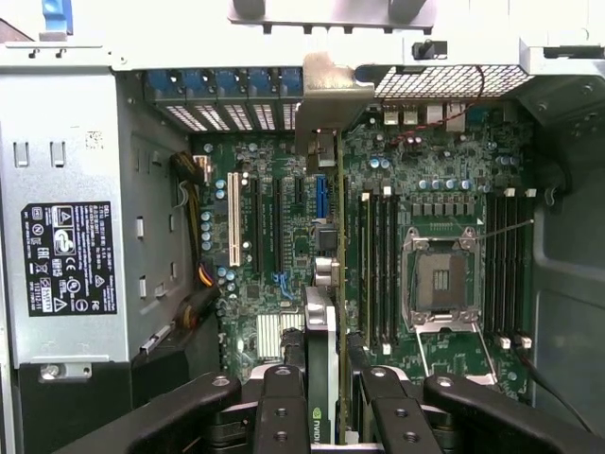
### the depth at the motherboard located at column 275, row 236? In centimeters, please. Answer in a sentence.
Looking through the camera, the motherboard located at column 275, row 236 is about 35.4 cm away.

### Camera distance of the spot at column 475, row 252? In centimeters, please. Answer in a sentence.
The scene depth at the spot at column 475, row 252 is 36.0 cm.

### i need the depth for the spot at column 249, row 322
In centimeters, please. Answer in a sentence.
The camera's distance to the spot at column 249, row 322 comes out to 35.9 cm.

